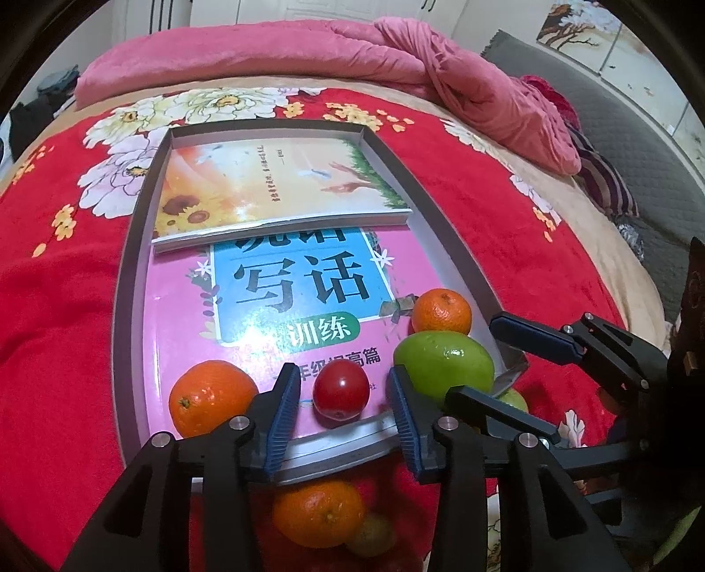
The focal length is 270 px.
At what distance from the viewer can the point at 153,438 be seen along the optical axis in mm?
62

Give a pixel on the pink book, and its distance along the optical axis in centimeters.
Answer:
(185, 317), 13.6 centimeters

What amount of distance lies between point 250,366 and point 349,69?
671 mm

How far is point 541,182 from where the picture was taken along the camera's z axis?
452 mm

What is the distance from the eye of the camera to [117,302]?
10.0 cm

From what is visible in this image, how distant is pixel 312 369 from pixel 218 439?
0.077 m

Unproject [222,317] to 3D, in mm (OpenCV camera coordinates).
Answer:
(-70, 9, 142)

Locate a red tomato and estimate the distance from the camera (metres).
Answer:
(340, 393), 0.114 metres

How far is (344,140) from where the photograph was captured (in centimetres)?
27.0

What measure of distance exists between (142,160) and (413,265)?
0.931 ft

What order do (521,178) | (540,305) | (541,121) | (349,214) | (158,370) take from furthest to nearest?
(541,121)
(521,178)
(540,305)
(349,214)
(158,370)

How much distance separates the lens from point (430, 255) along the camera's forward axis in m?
0.213

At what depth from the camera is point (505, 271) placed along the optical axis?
9.09 inches

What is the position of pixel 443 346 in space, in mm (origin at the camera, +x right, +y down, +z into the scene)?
(45, 21, 122)

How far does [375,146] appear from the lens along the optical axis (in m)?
0.260

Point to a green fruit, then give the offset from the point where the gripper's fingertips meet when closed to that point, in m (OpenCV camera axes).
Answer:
(445, 365), offset (0.045, -0.005, -0.013)

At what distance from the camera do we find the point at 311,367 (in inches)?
5.57

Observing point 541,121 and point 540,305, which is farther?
point 541,121

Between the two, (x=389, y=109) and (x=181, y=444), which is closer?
(x=181, y=444)

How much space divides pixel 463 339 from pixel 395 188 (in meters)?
0.166

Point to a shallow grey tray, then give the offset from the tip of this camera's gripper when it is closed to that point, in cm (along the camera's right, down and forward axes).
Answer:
(132, 273), offset (-12.4, -5.1, -1.0)
